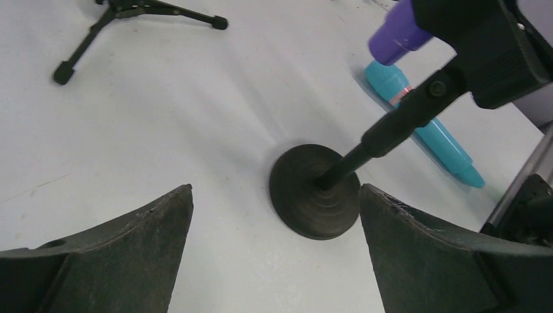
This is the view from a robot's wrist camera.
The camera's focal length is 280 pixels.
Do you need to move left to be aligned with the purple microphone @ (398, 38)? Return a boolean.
false
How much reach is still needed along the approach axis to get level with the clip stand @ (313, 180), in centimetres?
9.8 centimetres
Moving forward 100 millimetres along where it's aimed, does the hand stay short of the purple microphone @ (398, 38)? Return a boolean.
false
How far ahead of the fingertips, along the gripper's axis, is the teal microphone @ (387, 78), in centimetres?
26.4 centimetres
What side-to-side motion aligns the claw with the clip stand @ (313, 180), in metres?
right: 0.041 metres
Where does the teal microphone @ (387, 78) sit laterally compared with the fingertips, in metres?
right: 0.158 metres
